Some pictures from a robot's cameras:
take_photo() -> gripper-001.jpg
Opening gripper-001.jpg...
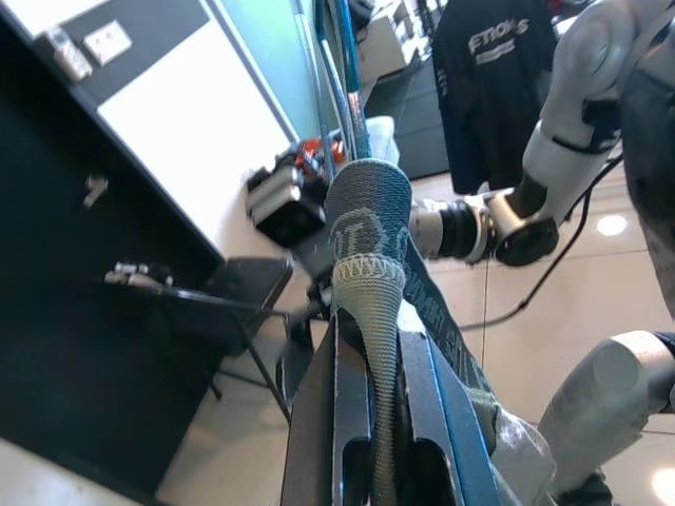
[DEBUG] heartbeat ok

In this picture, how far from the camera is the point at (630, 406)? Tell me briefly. About 0.423 m.
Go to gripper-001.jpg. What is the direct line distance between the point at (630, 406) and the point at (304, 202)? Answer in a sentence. My estimate is 0.393 m.
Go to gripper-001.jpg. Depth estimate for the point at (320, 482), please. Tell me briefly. 0.065 m, roughly.
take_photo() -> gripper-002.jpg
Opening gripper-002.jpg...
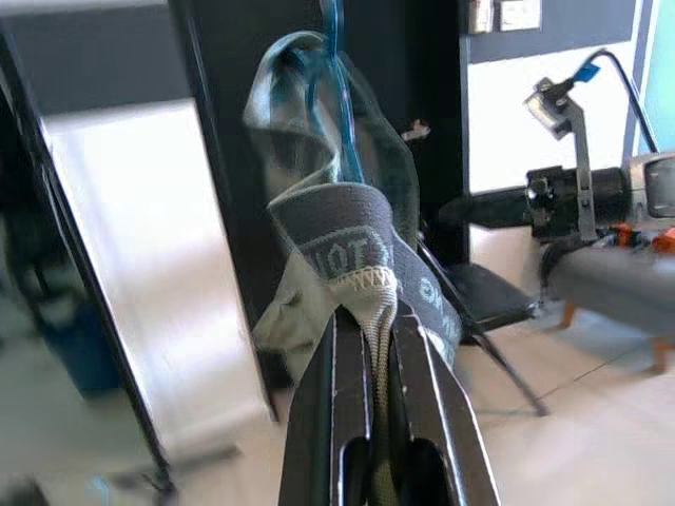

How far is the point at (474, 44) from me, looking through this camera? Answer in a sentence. That's 1.234 m.
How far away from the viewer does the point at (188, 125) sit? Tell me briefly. Depth: 1.008 m.
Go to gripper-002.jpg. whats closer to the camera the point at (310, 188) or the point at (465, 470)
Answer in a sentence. The point at (465, 470) is the nearer one.
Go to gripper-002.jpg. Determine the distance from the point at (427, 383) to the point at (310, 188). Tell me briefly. About 0.058 m apart.
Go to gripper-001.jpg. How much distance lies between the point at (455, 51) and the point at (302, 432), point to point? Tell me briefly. About 1.233 m, straight-line.
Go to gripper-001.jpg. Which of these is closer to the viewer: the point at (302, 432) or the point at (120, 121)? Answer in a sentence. The point at (302, 432) is closer to the camera.
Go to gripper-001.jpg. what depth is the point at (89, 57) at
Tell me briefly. Close to 1.173 m.
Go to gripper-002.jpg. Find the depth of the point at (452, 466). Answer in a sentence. The camera is 0.062 m from the point at (452, 466).
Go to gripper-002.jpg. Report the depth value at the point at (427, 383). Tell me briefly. 0.073 m or so.
